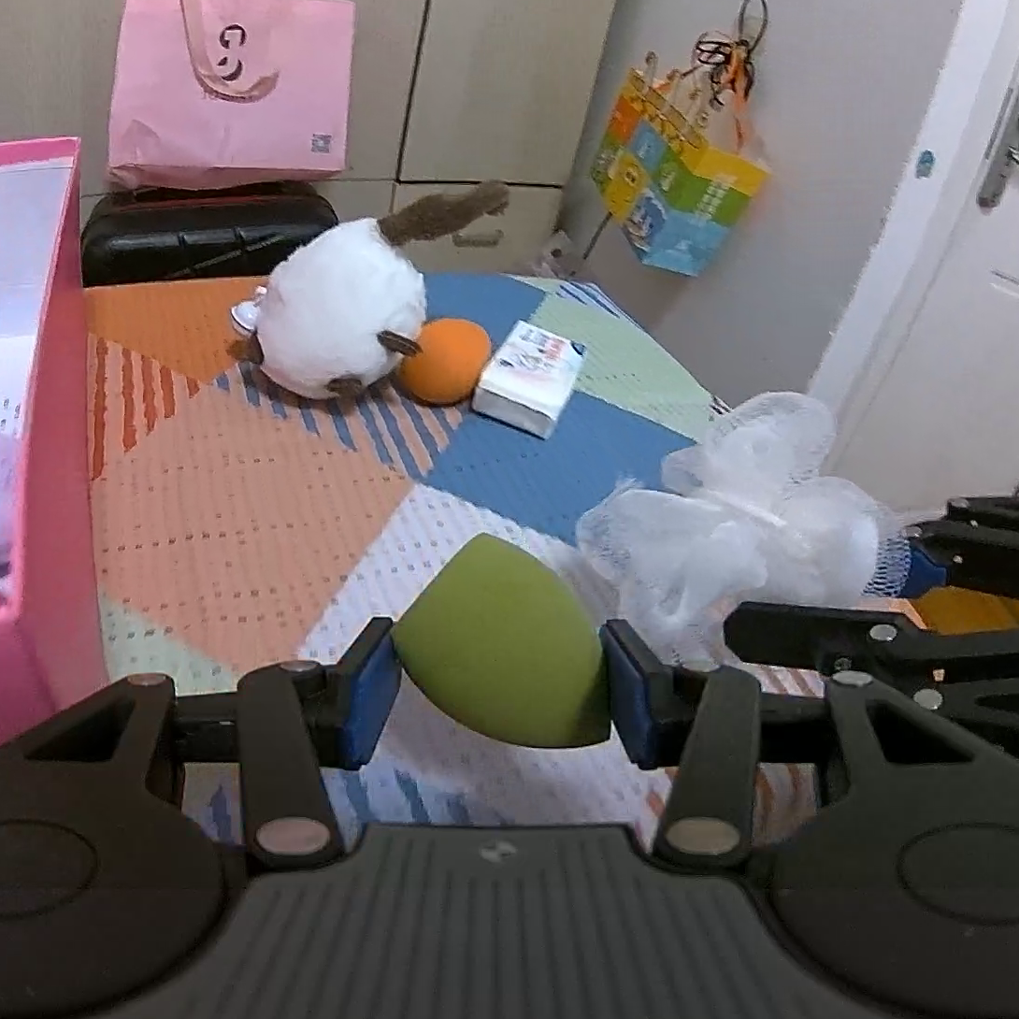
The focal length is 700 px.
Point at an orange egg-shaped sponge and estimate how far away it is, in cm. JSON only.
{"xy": [452, 346], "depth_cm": 32.8}
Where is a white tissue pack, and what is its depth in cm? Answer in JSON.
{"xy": [526, 379], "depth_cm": 33.6}
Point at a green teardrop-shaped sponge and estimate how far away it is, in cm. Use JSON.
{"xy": [499, 670], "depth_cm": 13.3}
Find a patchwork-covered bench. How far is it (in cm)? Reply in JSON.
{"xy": [262, 492], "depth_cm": 27.2}
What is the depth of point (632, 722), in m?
0.113
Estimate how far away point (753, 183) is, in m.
0.812
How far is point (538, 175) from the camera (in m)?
1.192
